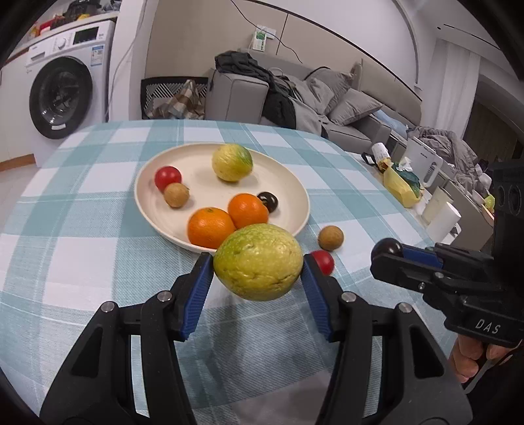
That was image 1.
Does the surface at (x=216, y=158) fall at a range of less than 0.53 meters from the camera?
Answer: Yes.
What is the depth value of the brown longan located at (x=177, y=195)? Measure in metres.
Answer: 0.190
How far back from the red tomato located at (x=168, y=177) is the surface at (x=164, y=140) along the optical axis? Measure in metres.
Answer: 0.125
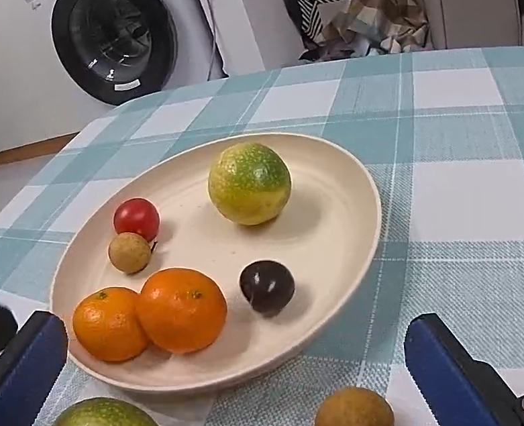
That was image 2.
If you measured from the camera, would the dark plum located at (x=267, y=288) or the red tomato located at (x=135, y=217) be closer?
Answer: dark plum
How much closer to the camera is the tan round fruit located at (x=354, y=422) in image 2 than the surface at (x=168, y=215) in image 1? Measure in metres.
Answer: 0.070
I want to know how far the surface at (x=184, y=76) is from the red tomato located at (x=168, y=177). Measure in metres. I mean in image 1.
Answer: 1.554
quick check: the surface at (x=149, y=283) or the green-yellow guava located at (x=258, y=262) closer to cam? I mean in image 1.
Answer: green-yellow guava located at (x=258, y=262)
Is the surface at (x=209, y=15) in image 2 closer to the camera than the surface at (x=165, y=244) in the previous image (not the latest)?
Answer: No.
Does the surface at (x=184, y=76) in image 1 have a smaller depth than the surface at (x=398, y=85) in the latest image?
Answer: No.
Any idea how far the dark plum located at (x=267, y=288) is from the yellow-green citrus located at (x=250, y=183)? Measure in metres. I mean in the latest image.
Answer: 0.062
